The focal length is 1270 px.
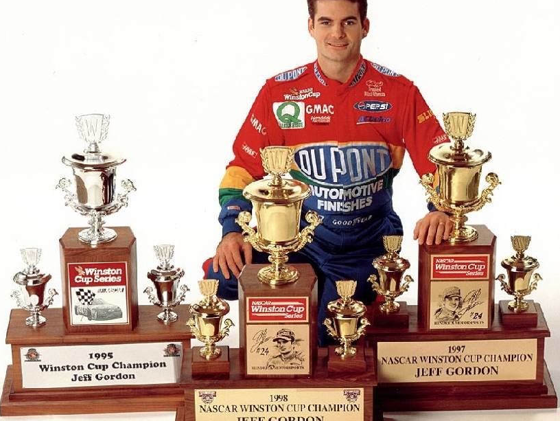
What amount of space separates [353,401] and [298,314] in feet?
1.10

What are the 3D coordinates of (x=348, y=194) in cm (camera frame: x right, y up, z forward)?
(25, 6, 468)

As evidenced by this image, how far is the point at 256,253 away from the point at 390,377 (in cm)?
70

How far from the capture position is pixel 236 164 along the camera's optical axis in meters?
4.74

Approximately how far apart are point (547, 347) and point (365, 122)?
1.11 metres

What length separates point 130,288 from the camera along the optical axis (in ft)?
13.9

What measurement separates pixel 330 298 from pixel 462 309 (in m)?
0.64

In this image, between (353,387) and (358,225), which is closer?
(353,387)

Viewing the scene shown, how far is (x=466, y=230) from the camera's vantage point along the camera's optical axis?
4262 mm

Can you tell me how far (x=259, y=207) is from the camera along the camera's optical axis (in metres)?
3.94

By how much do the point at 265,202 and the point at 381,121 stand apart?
88 cm

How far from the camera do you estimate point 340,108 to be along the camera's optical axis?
4.61 meters

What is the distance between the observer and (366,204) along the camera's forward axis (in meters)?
4.73

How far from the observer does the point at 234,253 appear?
4.51 m

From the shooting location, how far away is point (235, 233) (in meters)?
4.56

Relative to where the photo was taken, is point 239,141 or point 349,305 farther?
point 239,141

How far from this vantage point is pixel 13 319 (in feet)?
14.5

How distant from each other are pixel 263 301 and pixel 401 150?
1093 mm

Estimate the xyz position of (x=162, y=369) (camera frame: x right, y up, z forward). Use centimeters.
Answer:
(-40, -55, 433)

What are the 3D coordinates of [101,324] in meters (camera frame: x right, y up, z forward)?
(-0.60, -0.39, 4.28)

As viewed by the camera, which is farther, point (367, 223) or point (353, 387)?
point (367, 223)
